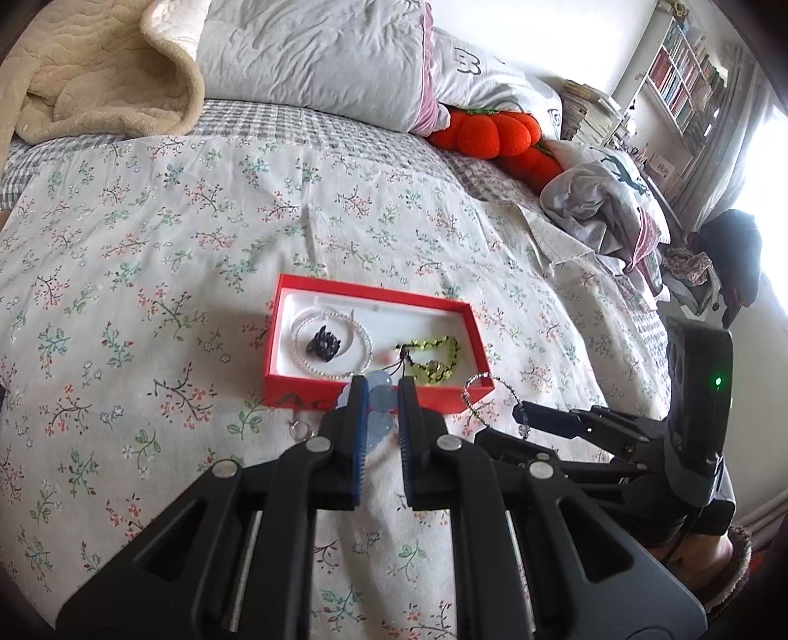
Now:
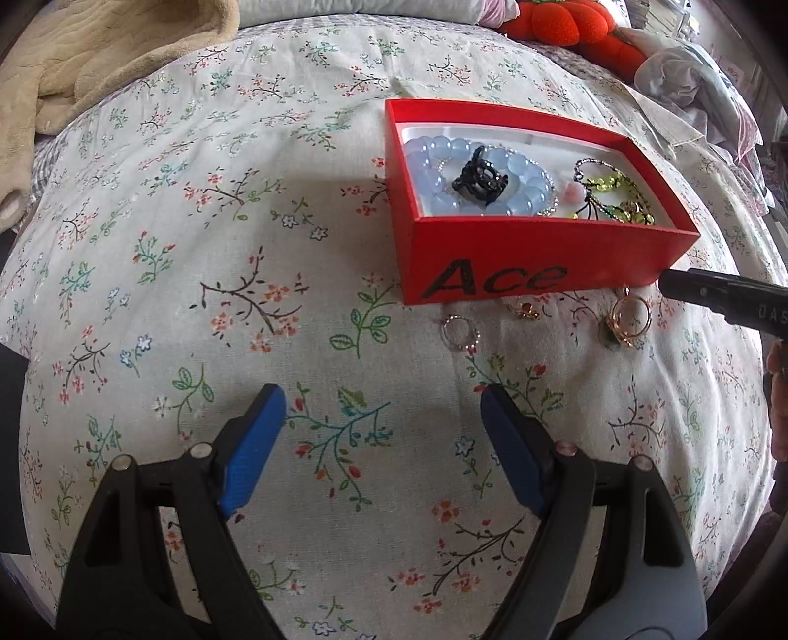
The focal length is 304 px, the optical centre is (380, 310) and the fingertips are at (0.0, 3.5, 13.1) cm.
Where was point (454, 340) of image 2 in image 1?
[297, 435]
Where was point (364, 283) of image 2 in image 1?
[249, 395]
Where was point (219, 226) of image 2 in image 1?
[164, 339]
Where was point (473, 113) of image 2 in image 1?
[334, 290]
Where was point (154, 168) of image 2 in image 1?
[114, 260]
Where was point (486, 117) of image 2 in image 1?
[346, 291]
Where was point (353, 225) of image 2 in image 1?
[247, 355]
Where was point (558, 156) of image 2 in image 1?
[393, 322]
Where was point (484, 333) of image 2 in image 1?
[316, 433]
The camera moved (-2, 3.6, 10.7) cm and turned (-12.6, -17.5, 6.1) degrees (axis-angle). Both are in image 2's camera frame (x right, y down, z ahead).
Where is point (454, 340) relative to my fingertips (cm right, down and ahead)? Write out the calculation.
In image 1: (297, 435)
Lens distortion: too large to triangulate
Estimated depth ≈ 13.5 cm
Right of the camera = (x − centre x) × depth / focal length = (454 − 380) × 13.5 / 304 = 3.3 cm
Down from the camera = (y − centre y) × depth / focal length = (340 − 310) × 13.5 / 304 = 1.3 cm
Offset = (right, down, depth) − fingertips = (3.3, 1.3, 13.5) − (0.0, 3.5, 13.1) = (3.3, -2.2, 0.4) cm
If I closed now, would that point be between the fingertips? no
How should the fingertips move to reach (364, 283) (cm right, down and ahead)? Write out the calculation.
In image 1: (249, 395)
Lens distortion: too large to triangulate
Estimated depth ≈ 14.4 cm
Right of the camera = (x − centre x) × depth / focal length = (364 − 380) × 14.4 / 304 = -0.8 cm
Down from the camera = (y − centre y) × depth / focal length = (283 − 310) × 14.4 / 304 = -1.3 cm
Offset = (right, down, depth) − fingertips = (-0.8, -1.3, 14.4) − (0.0, 3.5, 13.1) = (-0.8, -4.8, 1.3) cm
If I closed now, would that point be between the fingertips? no
